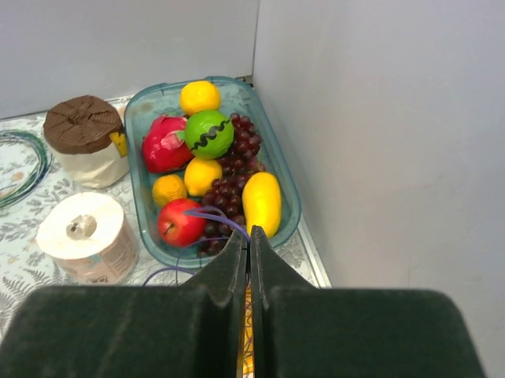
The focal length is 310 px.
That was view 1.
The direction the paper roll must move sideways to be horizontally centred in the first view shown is right.
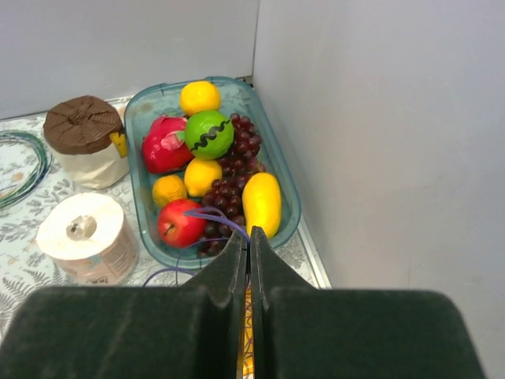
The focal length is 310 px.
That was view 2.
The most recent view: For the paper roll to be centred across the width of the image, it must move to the right.
